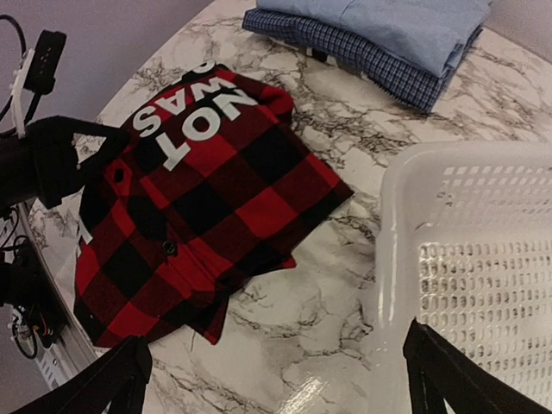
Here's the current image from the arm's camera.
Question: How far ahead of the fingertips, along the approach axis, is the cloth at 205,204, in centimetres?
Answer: 15.1cm

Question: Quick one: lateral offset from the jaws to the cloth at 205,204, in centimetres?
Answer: left: 5.1cm

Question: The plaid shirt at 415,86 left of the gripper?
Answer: no

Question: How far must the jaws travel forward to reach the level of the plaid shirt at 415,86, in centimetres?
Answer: 23.4cm

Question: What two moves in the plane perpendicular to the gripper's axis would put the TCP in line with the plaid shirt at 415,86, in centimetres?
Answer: right: 15.4cm / up: 8.1cm

